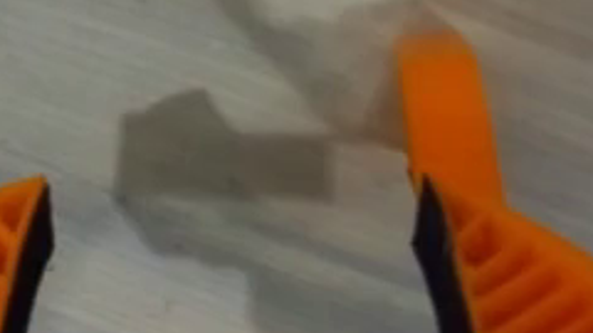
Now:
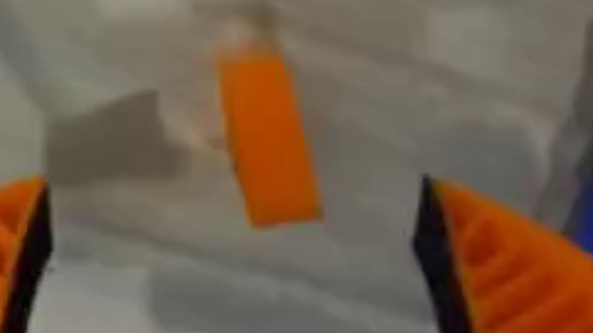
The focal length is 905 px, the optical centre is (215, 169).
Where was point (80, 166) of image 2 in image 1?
[235, 160]
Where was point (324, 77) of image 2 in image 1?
[521, 72]
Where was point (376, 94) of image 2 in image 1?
[583, 95]
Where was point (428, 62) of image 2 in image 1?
out of view
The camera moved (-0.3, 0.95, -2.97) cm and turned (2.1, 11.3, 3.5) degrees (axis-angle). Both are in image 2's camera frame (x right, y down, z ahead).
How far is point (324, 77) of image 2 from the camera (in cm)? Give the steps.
In image 1: (521, 72)
Lens distortion: small
With the camera's turn undone = (521, 72) rotated by (-2.1, -11.3, -3.5) degrees = (327, 97)
Disparity in y = 97 − 77 = 20 px
Pixels from centre = 97 − 169 = -72 px
Depth = (focal length × move down − pixels from centre × move ahead) / disparity = (905 × 0.95 − (-72) × (-2.97)) / 20 = (859.75 − 213.84) / 20 = 645.91 / 20 = 32.3 cm
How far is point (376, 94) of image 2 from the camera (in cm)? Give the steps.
In image 1: (583, 95)
Lens distortion: small
With the camera's turn undone = (583, 95) rotated by (-2.1, -11.3, -3.5) degrees = (384, 116)
Disparity in y = 116 − 94 = 22 px
Pixels from centre = 116 − 169 = -53 px
Depth = (focal length × move down − pixels from centre × move ahead) / disparity = (905 × 0.95 − (-53) × (-2.97)) / 22 = (859.75 − 157.41) / 22 = 702.34 / 22 = 31.9 cm
